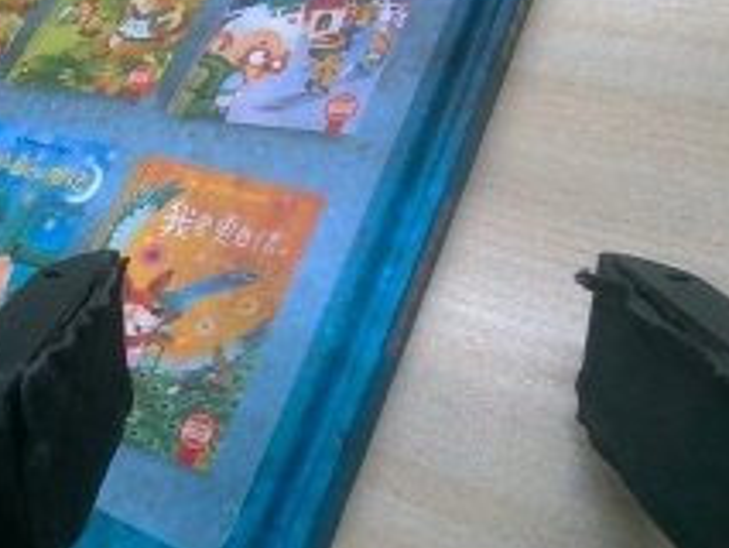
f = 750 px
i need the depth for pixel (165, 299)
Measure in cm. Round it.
Close to 14 cm.
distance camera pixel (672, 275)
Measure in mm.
I'd estimate 93 mm.
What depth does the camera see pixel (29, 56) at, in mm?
I'd say 184 mm.
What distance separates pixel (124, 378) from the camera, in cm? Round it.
Approximately 9 cm.
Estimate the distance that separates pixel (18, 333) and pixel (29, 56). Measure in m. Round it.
Roughly 0.14 m in a straight line.
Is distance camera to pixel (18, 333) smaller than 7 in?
Yes.
